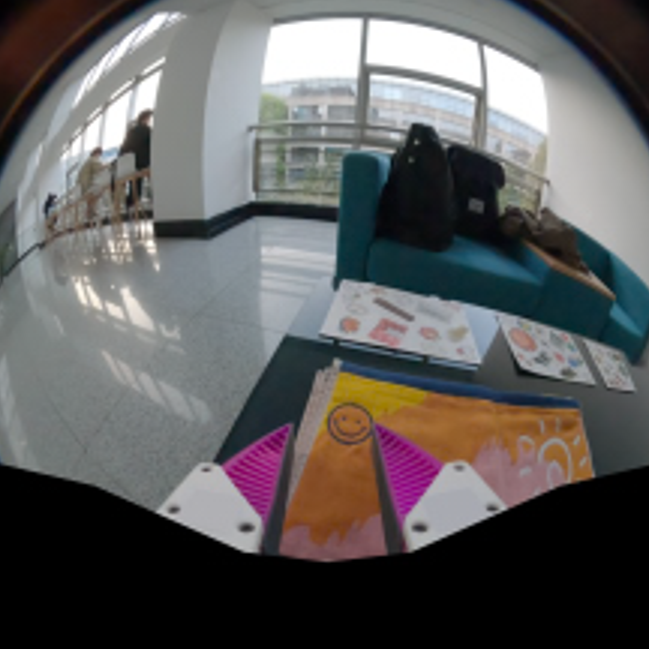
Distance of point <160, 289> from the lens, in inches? 52.3in
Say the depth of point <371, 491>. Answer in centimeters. 16.1cm
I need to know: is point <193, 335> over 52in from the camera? no
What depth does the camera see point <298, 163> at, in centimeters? 240.5cm
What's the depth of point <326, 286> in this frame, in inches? 16.8in
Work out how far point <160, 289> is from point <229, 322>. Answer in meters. 0.627m
